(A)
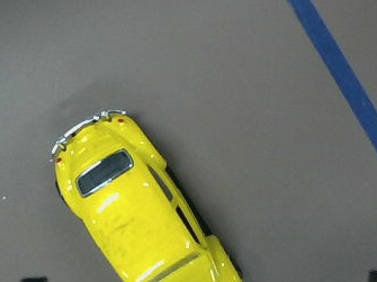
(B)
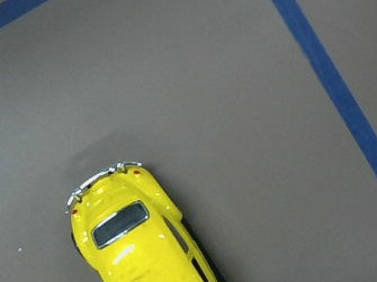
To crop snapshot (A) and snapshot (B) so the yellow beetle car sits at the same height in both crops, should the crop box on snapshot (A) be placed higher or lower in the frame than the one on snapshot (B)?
higher

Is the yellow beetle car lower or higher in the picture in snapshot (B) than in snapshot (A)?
lower

